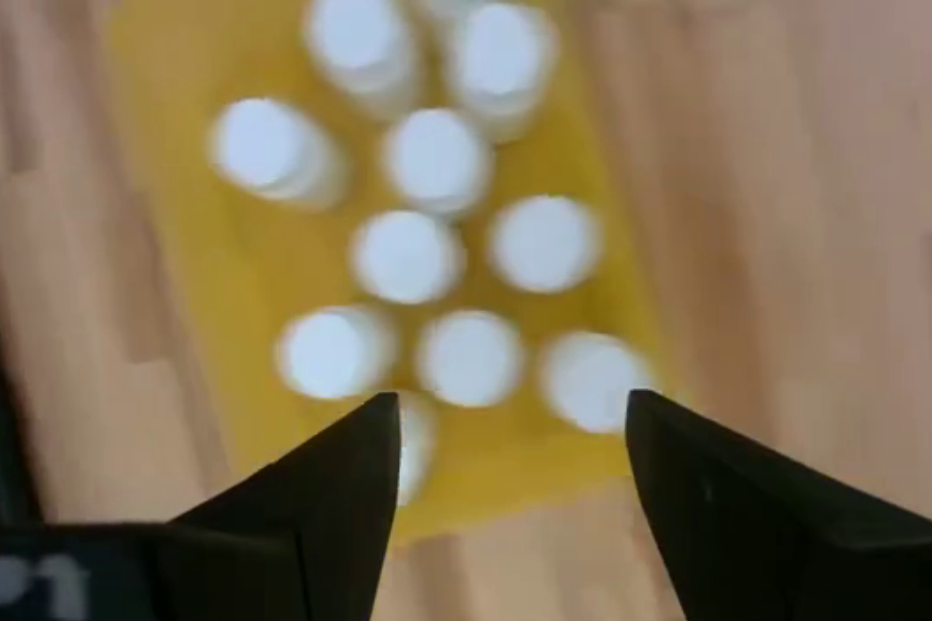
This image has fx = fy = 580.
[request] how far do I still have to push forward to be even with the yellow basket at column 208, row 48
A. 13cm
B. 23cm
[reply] B. 23cm
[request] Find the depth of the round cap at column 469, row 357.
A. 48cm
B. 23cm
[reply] B. 23cm
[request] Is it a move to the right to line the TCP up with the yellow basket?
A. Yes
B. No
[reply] B. No
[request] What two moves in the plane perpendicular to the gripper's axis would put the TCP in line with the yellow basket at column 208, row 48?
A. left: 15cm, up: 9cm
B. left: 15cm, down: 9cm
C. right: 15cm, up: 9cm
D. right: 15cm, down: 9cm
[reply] A. left: 15cm, up: 9cm
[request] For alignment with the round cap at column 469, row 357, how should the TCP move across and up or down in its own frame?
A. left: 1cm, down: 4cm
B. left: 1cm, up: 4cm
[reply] A. left: 1cm, down: 4cm
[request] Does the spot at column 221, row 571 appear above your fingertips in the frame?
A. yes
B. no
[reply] B. no
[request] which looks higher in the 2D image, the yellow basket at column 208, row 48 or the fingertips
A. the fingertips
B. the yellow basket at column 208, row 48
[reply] B. the yellow basket at column 208, row 48
